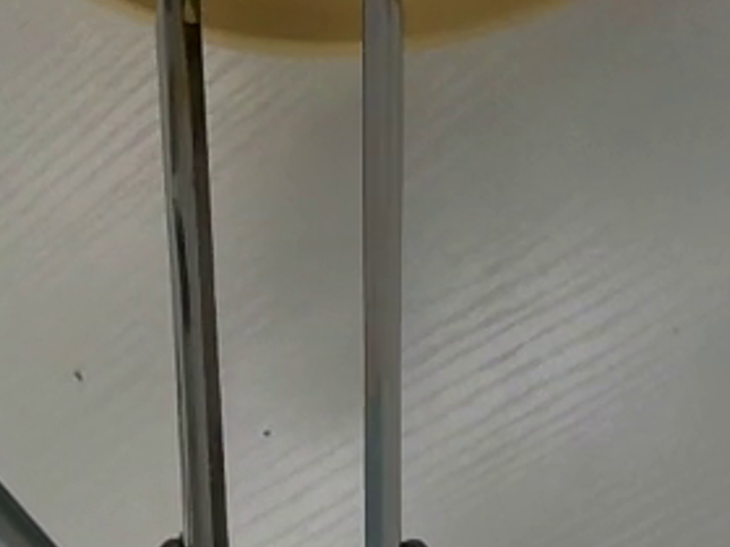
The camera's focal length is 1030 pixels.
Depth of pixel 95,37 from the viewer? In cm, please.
~22.3 centimeters

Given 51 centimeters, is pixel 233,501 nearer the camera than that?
yes

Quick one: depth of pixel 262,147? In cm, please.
~22.9 centimeters

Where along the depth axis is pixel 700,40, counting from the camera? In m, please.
~0.226 meters

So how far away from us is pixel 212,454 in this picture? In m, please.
~0.244 meters

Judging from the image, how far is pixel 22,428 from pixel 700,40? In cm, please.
~17.7 centimeters

